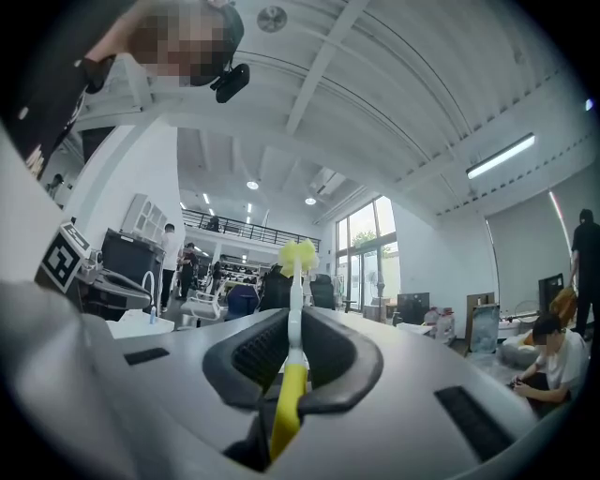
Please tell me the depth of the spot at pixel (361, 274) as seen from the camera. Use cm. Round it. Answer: 513 centimetres.
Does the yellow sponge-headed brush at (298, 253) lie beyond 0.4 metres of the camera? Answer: no
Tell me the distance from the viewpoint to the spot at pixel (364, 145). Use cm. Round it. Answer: Maybe 152 centimetres.
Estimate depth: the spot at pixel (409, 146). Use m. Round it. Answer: 1.37 metres from the camera.
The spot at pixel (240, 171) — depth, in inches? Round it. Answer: Estimated at 219 inches.
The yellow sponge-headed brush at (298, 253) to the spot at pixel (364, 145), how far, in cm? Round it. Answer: approx 199 centimetres
